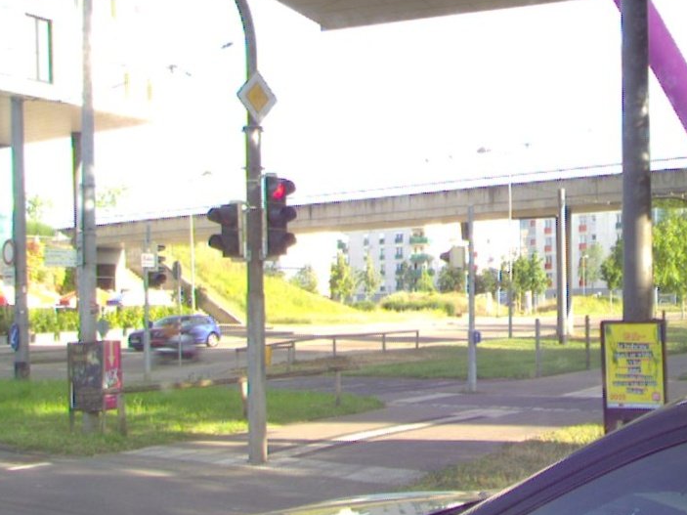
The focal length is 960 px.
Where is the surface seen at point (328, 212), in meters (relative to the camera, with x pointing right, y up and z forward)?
(-0.60, 2.33, 53.09)

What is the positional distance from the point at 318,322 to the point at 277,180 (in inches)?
2147

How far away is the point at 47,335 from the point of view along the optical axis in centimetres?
4798

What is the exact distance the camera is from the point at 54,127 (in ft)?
169

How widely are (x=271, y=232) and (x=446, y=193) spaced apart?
3860cm

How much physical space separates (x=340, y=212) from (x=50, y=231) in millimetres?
24807

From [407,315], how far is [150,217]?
69.7ft

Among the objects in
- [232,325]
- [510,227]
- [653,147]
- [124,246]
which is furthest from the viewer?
[124,246]

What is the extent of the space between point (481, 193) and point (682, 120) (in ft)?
90.5

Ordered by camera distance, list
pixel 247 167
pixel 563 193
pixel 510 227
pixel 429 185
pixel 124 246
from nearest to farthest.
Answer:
1. pixel 247 167
2. pixel 563 193
3. pixel 510 227
4. pixel 429 185
5. pixel 124 246

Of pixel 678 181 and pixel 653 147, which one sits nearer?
pixel 653 147

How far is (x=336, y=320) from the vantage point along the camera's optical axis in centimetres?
6659

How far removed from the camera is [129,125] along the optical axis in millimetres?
50904

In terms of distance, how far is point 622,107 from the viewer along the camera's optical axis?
9838 mm

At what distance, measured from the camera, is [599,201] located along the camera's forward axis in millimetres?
43015

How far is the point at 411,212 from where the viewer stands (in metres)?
49.7

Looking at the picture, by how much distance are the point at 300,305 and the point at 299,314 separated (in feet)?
28.1

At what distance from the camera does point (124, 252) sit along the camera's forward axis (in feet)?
227

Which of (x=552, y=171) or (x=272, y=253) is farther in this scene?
(x=552, y=171)

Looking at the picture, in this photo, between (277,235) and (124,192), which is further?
(124,192)

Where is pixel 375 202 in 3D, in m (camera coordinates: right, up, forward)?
(1.87, 2.73, 51.11)

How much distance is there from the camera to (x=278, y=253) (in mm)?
10370

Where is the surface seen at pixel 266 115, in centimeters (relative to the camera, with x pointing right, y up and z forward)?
(-79, 146, 1063)
